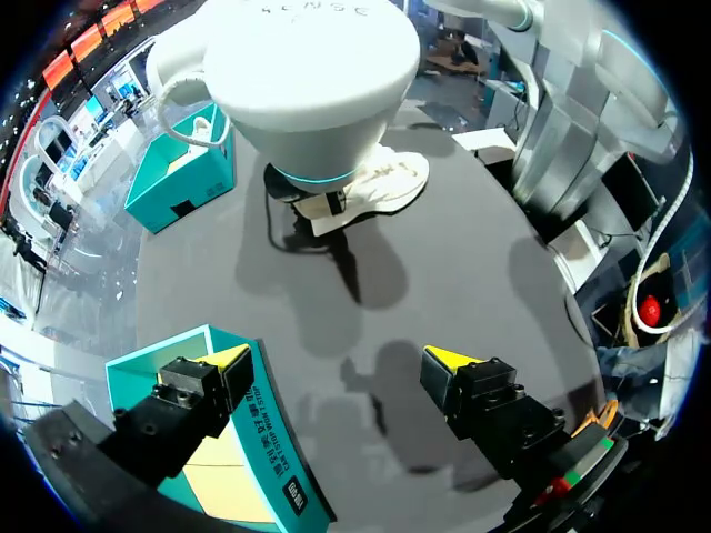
Determine whether pixel 403,445 is positioned farther from the camera than pixel 470,327.

no

Determine whether pixel 477,212 is positioned farther from the camera than pixel 199,197.

no

Determine whether pixel 199,149 is positioned farther from the camera than pixel 276,399.

yes

Guess how far pixel 350,223 is from the lens. Answer in a sentence.

Pixel 350,223 appears at a camera distance of 451 mm.

